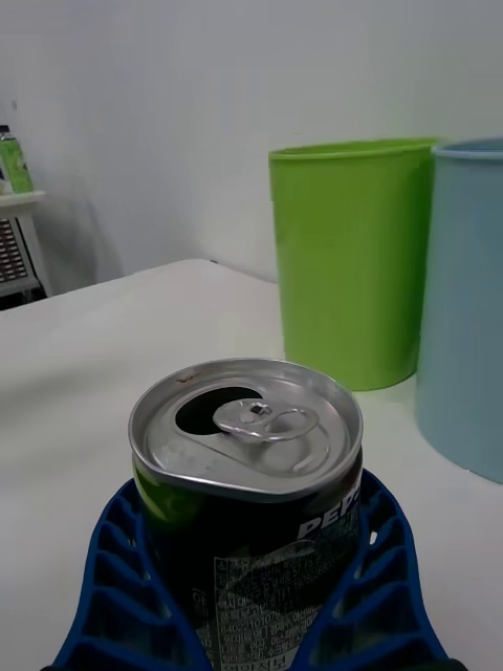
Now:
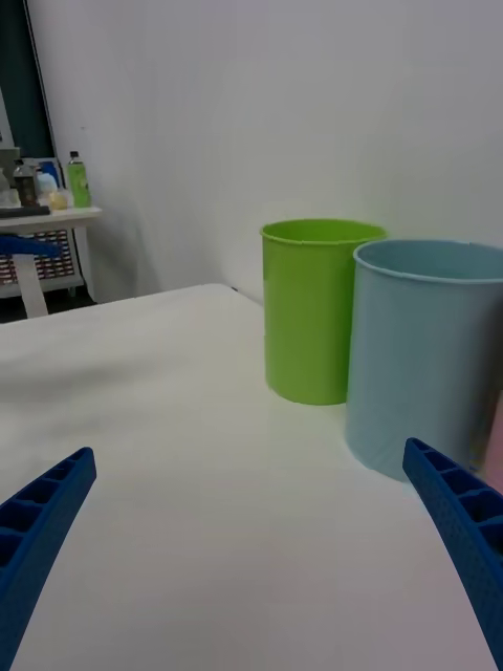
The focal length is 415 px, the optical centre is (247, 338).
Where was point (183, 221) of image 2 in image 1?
[144, 192]
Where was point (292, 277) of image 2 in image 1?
[325, 210]
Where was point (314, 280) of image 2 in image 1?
[359, 210]
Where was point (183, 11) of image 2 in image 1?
out of view
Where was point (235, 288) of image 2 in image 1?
[215, 261]
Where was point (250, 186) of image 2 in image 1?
[226, 127]
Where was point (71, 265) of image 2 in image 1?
[23, 266]
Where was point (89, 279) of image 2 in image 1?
[45, 280]
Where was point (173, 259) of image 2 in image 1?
[136, 240]
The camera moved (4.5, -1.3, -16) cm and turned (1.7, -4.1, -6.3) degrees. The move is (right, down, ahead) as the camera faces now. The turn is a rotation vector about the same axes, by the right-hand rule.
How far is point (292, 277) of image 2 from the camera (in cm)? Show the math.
In image 1: (325, 210)
Lens distortion: small
Without the rotation = (325, 210) rotated by (-1.7, 4.1, 6.3) degrees = (368, 232)
Parallax in x = 368 - 292 = 76 px
Pixels from centre = 368 - 247 = 121 px
Depth = (focal length × move right - pixels from centre × move ahead) / parallax = (415 × 4.5 - 121 × (-16)) / 76 = (1867.5 - (-1936)) / 76 = 3803.5 / 76 = 50.0 cm
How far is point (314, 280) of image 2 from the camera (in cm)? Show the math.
In image 1: (359, 210)
Lens distortion: small
Without the rotation = (359, 210) rotated by (-1.7, 4.1, 6.3) degrees = (403, 235)
Parallax in x = 403 - 314 = 89 px
Pixels from centre = 403 - 247 = 156 px
Depth = (focal length × move right - pixels from centre × move ahead) / parallax = (415 × 4.5 - 156 × (-16)) / 89 = (1867.5 - (-2496)) / 89 = 4363.5 / 89 = 49.0 cm
